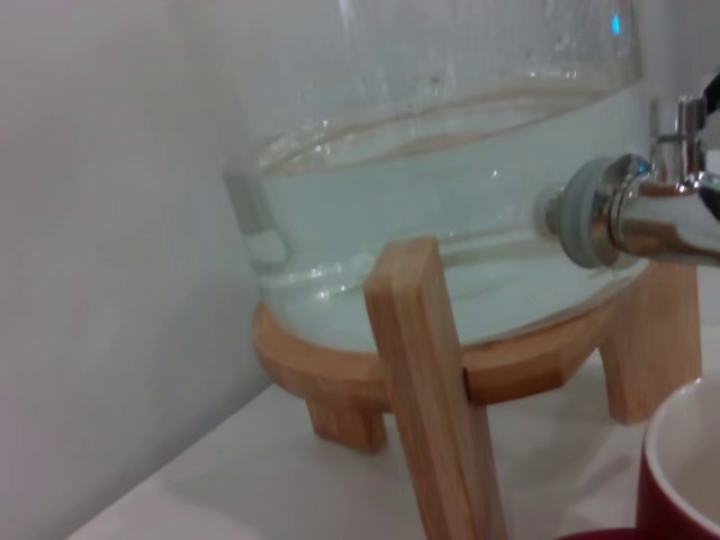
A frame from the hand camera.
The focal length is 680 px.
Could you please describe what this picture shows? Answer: A clear container partly filled with liquid and fitted with a shiny metal tap sits on a wooden stand on a white surface, with red cups in the bottom right corner.
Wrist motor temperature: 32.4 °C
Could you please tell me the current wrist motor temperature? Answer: It is 32.4 °C.
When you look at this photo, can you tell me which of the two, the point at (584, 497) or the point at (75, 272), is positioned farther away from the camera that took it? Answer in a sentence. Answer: Of the point at (584, 497) and the point at (75, 272), the more distant from the viewpoint is the point at (75, 272).
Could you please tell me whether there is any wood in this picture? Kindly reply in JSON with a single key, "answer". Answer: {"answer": "yes"}
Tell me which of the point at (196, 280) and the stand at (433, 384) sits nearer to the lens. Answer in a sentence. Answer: Between the point at (196, 280) and the stand at (433, 384), the lens is nearest to the stand at (433, 384).
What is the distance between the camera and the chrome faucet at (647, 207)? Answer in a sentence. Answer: The camera is separated from the chrome faucet at (647, 207) by 18.9 cm.
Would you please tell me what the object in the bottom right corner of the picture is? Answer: It is a cup that is dark red on the outside and white on the inside.
